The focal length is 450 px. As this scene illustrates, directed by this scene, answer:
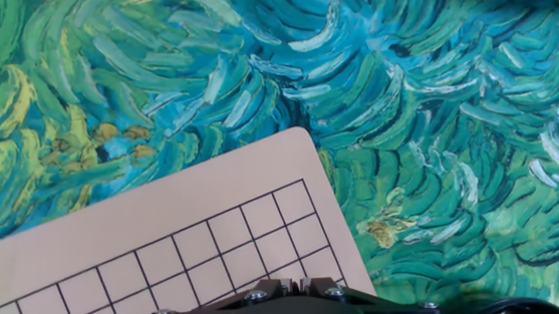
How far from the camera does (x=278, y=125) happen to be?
30.2 cm

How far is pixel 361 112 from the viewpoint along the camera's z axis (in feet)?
1.032

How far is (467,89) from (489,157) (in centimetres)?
5.2

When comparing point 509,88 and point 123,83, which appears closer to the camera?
point 123,83

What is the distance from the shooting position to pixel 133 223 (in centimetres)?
27.6

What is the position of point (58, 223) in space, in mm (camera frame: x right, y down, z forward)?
(-128, 38, 268)

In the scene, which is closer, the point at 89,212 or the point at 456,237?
the point at 89,212

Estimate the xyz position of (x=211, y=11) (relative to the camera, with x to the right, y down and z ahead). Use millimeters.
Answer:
(-45, -95, 304)

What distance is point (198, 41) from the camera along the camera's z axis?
29.9 cm

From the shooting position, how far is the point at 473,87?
33.4cm

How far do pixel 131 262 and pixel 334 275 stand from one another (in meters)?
0.127

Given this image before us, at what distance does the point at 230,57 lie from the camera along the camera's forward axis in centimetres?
30.1

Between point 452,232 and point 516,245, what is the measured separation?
5.3 cm

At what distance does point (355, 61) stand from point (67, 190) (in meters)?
0.203

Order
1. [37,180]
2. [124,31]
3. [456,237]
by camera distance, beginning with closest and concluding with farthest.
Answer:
[37,180], [124,31], [456,237]

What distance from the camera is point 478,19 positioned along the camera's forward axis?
343 mm

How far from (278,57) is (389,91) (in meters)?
0.083

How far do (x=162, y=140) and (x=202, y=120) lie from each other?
0.028 meters

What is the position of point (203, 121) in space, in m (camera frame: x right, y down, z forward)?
(-0.049, -0.022, 0.293)

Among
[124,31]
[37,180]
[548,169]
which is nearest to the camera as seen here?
[37,180]

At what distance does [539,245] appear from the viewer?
1.073 ft

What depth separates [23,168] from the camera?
269 mm

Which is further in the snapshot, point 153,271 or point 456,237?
point 456,237
